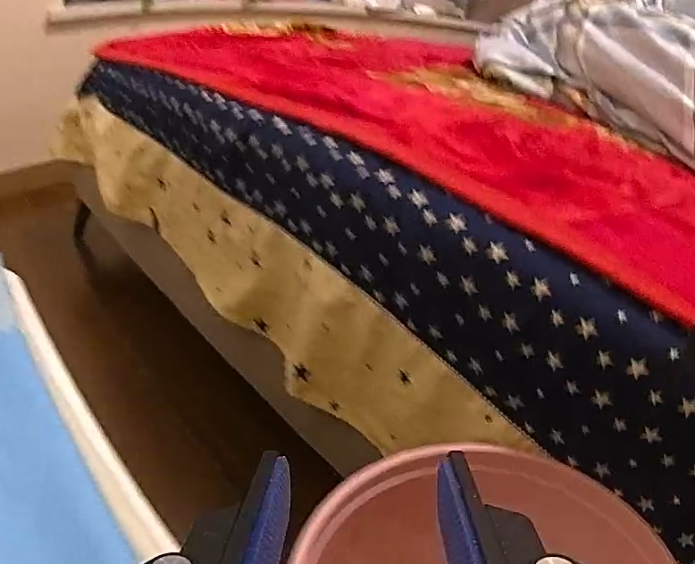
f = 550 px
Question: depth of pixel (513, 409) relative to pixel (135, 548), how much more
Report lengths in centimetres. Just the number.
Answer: 12.5

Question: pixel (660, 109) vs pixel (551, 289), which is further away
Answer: pixel (660, 109)

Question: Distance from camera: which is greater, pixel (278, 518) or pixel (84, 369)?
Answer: pixel (84, 369)

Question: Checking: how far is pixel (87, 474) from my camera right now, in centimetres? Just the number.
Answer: 27.0

